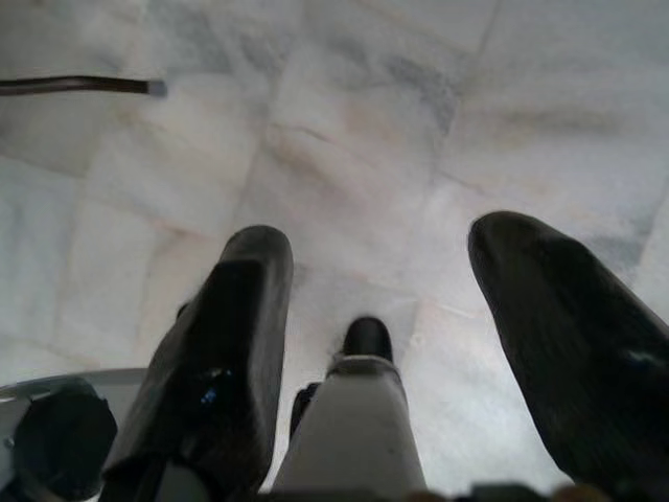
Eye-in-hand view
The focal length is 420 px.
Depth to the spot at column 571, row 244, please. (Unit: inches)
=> around 3.0 inches
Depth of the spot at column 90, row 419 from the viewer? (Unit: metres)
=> around 0.347 metres
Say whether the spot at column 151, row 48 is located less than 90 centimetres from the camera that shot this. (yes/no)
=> yes
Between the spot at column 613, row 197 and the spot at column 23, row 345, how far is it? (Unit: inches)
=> around 39.4 inches
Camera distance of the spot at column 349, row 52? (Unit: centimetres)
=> around 68.8 centimetres
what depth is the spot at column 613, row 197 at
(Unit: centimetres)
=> around 64.0 centimetres
